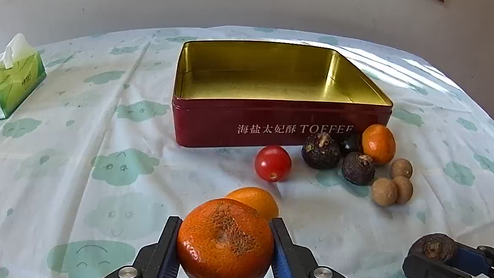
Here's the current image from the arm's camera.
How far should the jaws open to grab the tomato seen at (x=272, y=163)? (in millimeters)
30mm
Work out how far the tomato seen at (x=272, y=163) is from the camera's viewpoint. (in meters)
0.205m
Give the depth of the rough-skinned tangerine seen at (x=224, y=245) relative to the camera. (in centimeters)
9.2cm
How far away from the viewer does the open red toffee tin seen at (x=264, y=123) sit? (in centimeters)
23.5cm
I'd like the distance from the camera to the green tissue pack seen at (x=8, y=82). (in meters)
0.281m
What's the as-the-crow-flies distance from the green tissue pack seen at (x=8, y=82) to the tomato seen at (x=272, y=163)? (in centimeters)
39.4cm
